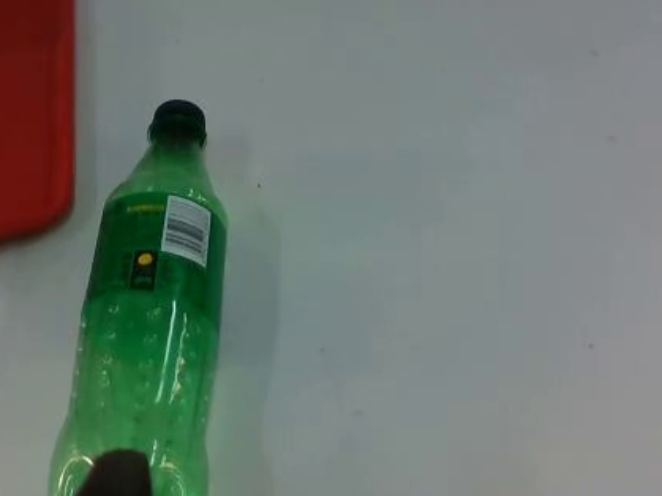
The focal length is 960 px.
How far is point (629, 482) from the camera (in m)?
0.414
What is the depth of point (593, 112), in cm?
55.7
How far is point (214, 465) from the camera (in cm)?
42.5
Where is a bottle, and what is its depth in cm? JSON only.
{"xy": [154, 299], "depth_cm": 41.0}
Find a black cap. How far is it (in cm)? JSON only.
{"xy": [179, 120], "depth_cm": 50.6}
